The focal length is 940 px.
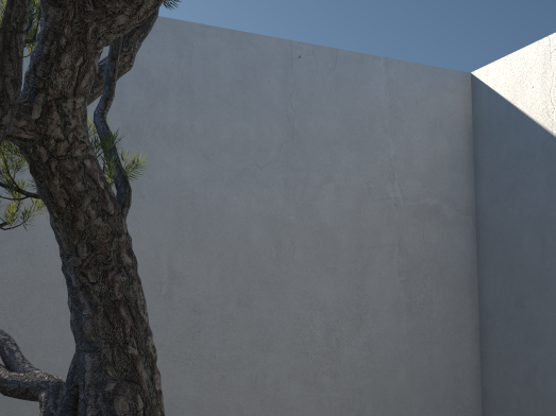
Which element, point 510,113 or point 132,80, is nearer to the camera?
point 132,80

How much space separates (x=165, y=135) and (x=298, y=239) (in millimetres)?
871

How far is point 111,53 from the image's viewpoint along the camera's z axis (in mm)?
1834

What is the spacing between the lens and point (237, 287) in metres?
4.77

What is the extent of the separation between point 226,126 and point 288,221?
58cm

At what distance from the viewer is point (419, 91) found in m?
5.53

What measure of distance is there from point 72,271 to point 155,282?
311 cm

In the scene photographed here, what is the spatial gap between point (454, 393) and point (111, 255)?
4.12 m

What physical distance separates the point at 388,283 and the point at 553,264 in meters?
0.89

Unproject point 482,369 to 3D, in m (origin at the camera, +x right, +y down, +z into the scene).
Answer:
(1.19, 0.94, 5.38)

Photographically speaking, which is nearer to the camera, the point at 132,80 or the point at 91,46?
the point at 91,46

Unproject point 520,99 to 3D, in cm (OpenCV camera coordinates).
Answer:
(135, -60, 532)

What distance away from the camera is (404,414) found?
5.10 metres

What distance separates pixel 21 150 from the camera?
4.85 feet

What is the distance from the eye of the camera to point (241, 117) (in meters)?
4.96

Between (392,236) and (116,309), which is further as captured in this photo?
(392,236)

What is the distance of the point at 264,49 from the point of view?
16.7 feet

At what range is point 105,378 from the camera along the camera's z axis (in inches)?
56.0

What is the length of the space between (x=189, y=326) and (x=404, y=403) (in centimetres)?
134

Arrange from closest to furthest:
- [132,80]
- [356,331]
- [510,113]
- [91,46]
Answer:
[91,46] → [132,80] → [356,331] → [510,113]

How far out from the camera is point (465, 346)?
5.37 meters

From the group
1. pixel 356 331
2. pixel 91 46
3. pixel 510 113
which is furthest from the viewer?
pixel 510 113

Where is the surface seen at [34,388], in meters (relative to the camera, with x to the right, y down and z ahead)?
(-0.41, 0.30, 1.57)
